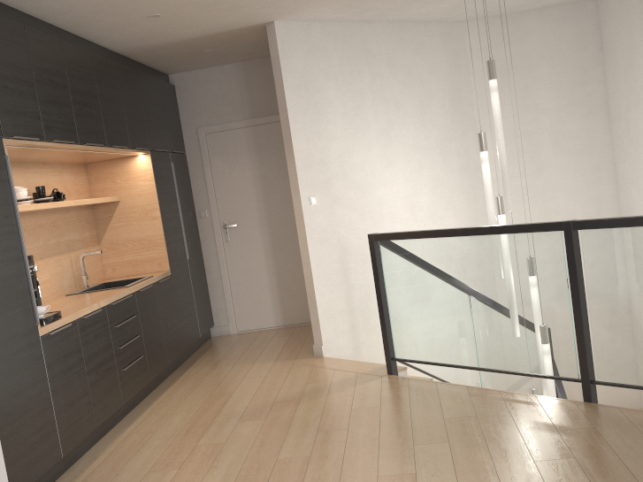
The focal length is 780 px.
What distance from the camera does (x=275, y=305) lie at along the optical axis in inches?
315

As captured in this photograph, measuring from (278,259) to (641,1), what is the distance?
3.94 m

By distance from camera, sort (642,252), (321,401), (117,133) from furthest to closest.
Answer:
(117,133) → (321,401) → (642,252)

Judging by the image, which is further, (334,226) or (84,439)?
(334,226)

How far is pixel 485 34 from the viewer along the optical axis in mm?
7594

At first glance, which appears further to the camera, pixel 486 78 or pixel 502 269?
pixel 486 78

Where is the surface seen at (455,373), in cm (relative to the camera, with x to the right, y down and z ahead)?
(101, 100, 595)

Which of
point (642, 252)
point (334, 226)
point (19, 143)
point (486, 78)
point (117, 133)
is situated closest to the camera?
point (642, 252)

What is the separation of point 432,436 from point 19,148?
2883mm

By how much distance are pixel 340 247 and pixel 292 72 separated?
147 cm

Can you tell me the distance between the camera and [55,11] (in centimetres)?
484

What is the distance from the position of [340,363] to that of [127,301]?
5.55 feet

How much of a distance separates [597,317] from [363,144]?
299 centimetres

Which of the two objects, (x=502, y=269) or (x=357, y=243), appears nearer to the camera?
(x=502, y=269)

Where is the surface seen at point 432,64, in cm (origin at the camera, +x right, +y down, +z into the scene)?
(102, -162, 732)

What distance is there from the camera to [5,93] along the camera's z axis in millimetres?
4251

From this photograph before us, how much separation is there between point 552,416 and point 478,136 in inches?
97.4

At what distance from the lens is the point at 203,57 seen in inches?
284

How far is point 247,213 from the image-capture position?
7.94m

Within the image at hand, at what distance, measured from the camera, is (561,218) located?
7.68 m

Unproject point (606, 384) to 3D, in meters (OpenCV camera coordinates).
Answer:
(1.52, 0.77, 4.25)

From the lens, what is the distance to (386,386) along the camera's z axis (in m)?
5.22

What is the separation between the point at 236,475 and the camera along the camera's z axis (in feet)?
13.0
